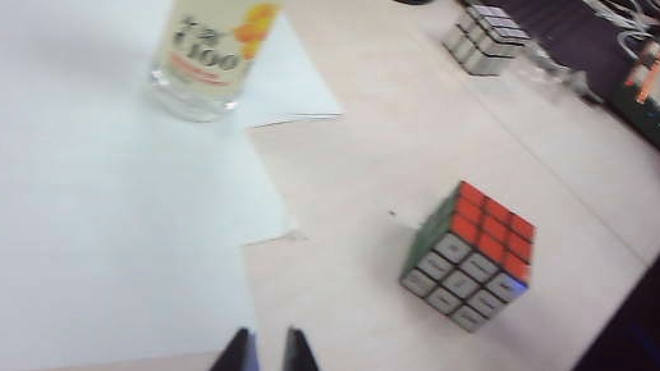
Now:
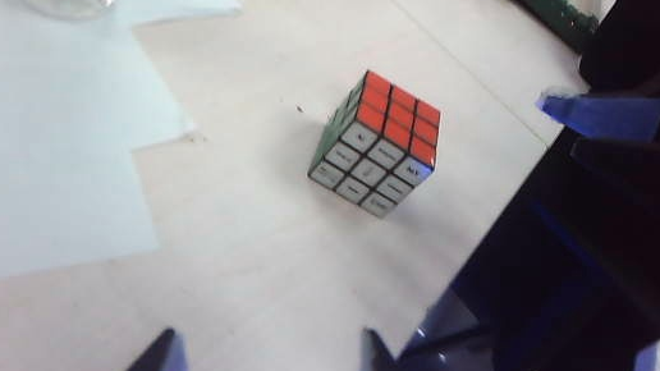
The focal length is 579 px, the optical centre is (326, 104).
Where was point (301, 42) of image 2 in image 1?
[396, 147]
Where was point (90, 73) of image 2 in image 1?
[210, 170]
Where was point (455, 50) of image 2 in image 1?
[549, 160]
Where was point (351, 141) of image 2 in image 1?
[444, 251]
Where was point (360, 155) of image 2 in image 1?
[452, 266]
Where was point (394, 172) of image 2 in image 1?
[486, 286]
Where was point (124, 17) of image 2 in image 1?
[241, 120]
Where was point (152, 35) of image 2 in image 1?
[264, 136]
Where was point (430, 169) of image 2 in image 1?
[523, 286]
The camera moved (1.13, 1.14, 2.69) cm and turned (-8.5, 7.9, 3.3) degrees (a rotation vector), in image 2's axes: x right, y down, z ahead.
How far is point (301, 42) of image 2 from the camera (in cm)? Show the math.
Match in image 1: (396, 147)
Lens distortion: small
Corrected for the turn = (396, 147) rotated by (8.5, -7.9, -3.3) degrees = (316, 59)
Parallax in y = 59 - 42 = 17 px
Pixels from centre = 59 - 104 = -45 px
Depth = (focal length * move down - pixels from centre * move ahead) / parallax = (579 * 1.14 - (-45) * 2.69) / 17 = (660.06 - (-121.05)) / 17 = 781.11 / 17 = 45.9 cm
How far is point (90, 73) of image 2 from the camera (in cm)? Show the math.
Match in image 1: (210, 170)
Lens distortion: small
Corrected for the turn = (210, 170) rotated by (8.5, -7.9, -3.3) degrees = (127, 94)
Parallax in x = 127 - 90 = 37 px
Pixels from centre = 127 - 326 = -199 px
Depth = (focal length * move right - pixels from centre * move ahead) / parallax = (579 * 1.13 - (-199) * 2.69) / 37 = (654.27 - (-535.31)) / 37 = 1189.58 / 37 = 32.2 cm
